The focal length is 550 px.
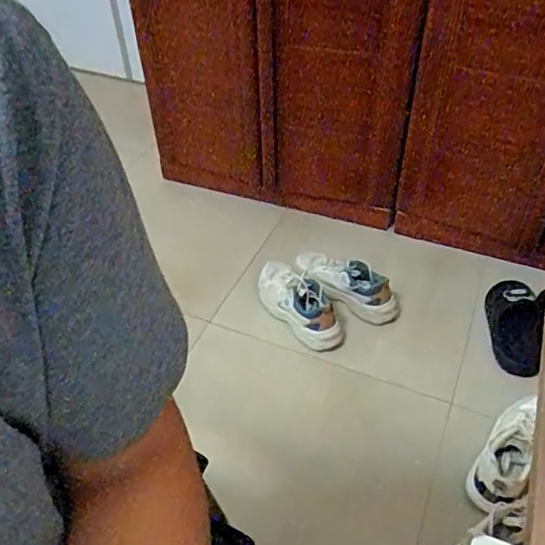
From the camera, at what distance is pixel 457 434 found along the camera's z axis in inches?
45.04

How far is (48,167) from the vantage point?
222 millimetres

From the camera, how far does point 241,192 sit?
1.56 m

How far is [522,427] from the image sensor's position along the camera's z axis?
1.05m

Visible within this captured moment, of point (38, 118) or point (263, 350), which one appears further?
point (263, 350)

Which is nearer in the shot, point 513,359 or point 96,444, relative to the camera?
point 96,444

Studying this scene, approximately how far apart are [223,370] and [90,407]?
0.99 m

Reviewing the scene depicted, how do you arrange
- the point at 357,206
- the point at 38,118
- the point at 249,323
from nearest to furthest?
the point at 38,118, the point at 249,323, the point at 357,206

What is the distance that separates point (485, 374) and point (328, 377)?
0.36 metres

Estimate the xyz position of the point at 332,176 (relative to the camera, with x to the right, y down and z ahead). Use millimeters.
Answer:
(148, -238, 1349)

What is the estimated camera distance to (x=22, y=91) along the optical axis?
0.21 m

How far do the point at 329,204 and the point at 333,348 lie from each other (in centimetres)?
44.6

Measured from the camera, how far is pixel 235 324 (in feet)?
4.37

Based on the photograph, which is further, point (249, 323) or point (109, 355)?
point (249, 323)

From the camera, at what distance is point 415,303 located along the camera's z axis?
1.44 metres

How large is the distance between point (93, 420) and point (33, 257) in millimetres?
112

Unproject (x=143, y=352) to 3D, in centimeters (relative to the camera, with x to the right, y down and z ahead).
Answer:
(-7.5, 4.6, 31.7)

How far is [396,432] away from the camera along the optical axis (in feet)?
3.85

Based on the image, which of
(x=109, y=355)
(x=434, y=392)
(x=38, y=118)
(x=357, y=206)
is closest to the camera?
(x=38, y=118)

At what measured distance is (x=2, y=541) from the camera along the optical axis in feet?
0.91

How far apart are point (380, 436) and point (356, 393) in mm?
112

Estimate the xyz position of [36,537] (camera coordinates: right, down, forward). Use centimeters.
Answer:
(-12.9, 14.5, 29.7)

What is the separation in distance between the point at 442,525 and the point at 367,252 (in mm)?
742
